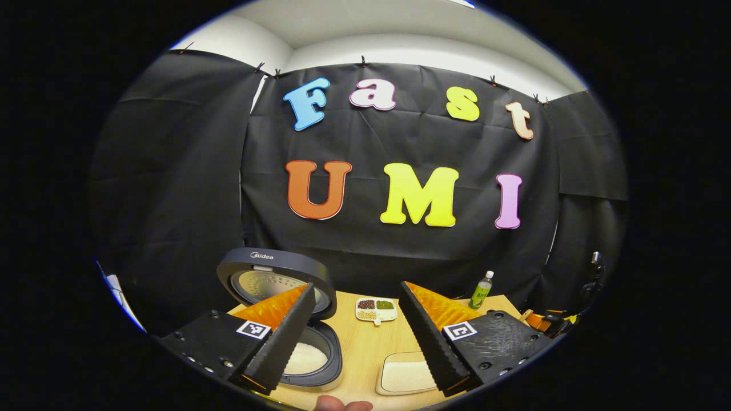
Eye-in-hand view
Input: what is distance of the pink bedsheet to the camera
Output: I don't see a pink bedsheet.
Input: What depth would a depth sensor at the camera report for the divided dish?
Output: 59.5 cm
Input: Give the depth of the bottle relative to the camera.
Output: 51.2 cm
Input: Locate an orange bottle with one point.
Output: This photo doesn't show any orange bottle.
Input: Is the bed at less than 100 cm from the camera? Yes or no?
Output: I can't tell, because I don't see any bed.
